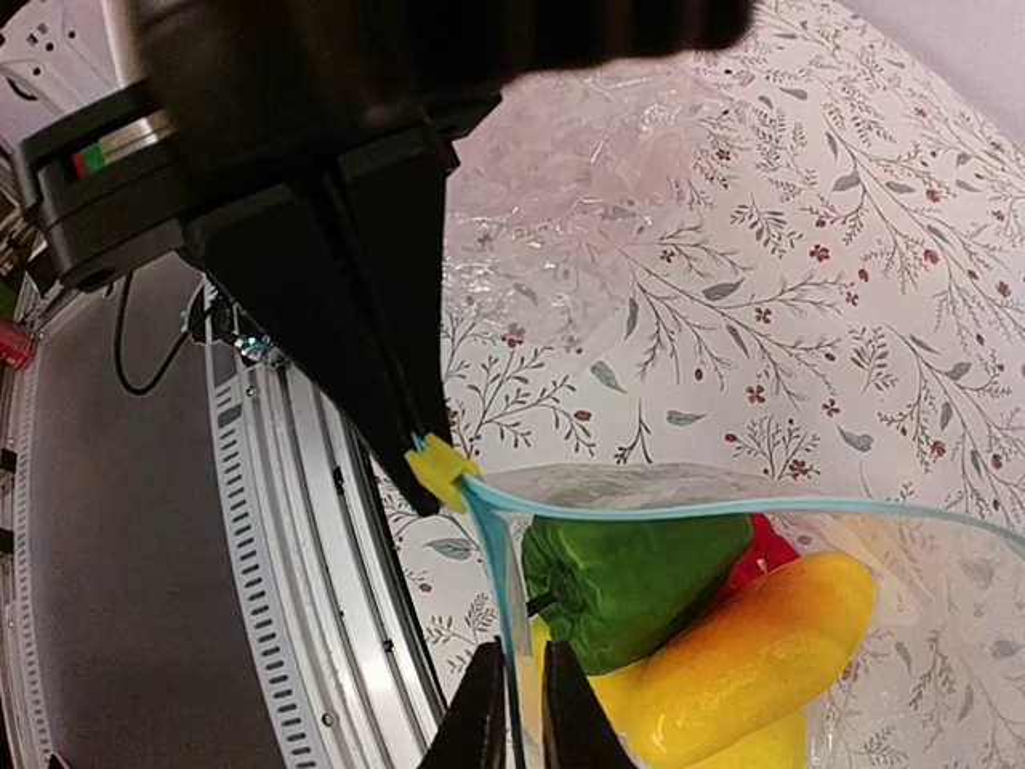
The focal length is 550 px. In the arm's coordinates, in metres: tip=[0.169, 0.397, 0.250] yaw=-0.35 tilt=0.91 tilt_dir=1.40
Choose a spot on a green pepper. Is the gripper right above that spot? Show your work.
Green pepper: at (638, 607)
Where the gripper would land: (611, 632)
Offset right in the picture ≈ 0.020 m
Offset up in the picture ≈ 0.012 m
Picture right, in the arm's axes = (cos(yaw), sin(yaw)) = (cos(-0.35), sin(-0.35)) = (0.939, -0.343)
Picture up, in the arm's axes = (-sin(yaw), cos(yaw)) = (0.343, 0.939)
Move = offset right × picture right + offset up × picture up = 0.020 × (0.939, -0.343) + 0.012 × (0.343, 0.939) = (0.023, 0.004) m
Target = tip + move = (0.169, 0.397) + (0.023, 0.004) = (0.192, 0.401) m
Length of the move = √(0.023² + 0.004²) = 0.023 m
Lined up (within 0.02 m)? 0.023 ≥ 0.02, so no
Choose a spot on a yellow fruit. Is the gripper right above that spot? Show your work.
Yellow fruit: at (774, 648)
Where the gripper would land: (611, 632)
Offset right in the picture ≈ 0.069 m
Offset up in the picture ≈ -0.010 m
Picture right, in the arm's axes = (cos(yaw), sin(yaw)) = (cos(-0.35), sin(-0.35)) = (0.939, -0.343)
Picture up, in the arm's axes = (-sin(yaw), cos(yaw)) = (0.343, 0.939)
Move = offset right × picture right + offset up × picture up = 0.069 × (0.939, -0.343) + (-0.010) × (0.343, 0.939) = (0.061, -0.033) m
Target = tip + move = (0.169, 0.397) + (0.061, -0.033) = (0.230, 0.364) m
Length of the move = √(0.061² + (-0.033)²) = 0.069 m
Lined up (within 0.02 m)? 0.069 ≥ 0.02, so no
